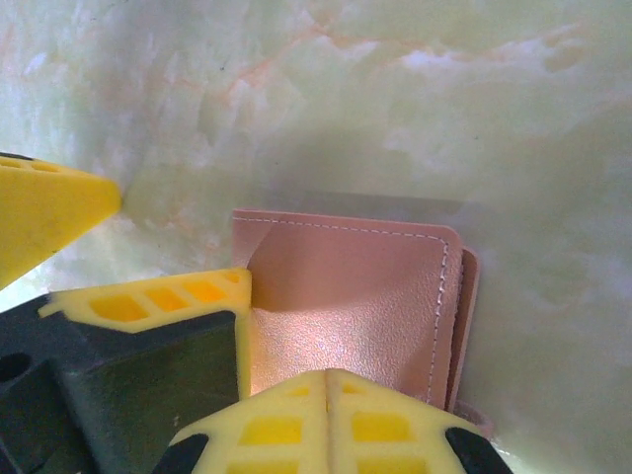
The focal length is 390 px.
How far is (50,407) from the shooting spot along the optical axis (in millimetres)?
66

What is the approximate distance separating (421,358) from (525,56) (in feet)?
0.252

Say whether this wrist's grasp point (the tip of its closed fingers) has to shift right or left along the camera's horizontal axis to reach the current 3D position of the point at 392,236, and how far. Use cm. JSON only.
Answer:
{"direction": "right", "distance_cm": 1.7}

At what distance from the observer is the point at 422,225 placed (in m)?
0.095

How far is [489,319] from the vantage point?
0.097m

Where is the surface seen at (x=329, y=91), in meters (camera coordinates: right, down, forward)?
(0.003, -0.045, 0.117)

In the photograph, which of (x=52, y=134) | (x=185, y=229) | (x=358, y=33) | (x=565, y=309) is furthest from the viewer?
(x=52, y=134)

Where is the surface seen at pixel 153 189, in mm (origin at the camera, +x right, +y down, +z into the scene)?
(-73, -21, 170)

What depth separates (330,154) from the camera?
0.119 meters

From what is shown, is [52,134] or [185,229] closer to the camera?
[185,229]

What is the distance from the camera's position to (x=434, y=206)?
103 millimetres

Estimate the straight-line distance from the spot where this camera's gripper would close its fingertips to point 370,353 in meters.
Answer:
0.018

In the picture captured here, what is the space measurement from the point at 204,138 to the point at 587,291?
0.132 m

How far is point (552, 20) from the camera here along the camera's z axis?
0.085 m

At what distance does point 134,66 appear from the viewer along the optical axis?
17.0 cm

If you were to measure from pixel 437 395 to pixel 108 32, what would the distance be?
0.207m

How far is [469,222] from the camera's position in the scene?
9.8 centimetres

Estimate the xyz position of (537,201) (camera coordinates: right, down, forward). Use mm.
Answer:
(51, -8, 89)

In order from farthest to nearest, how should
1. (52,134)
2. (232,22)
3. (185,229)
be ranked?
(52,134)
(185,229)
(232,22)

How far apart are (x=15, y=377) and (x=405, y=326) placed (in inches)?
3.18

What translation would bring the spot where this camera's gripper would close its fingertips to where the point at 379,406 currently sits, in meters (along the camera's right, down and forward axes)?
(0.010, -0.005, -0.021)

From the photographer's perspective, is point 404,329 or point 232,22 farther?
point 232,22

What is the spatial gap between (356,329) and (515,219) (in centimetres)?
5.0

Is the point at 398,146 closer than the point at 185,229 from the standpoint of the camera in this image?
Yes

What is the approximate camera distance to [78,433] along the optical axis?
0.071m

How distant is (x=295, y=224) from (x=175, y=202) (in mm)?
74

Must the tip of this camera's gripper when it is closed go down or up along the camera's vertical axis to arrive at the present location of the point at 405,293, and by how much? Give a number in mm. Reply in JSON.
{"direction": "up", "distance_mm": 22}
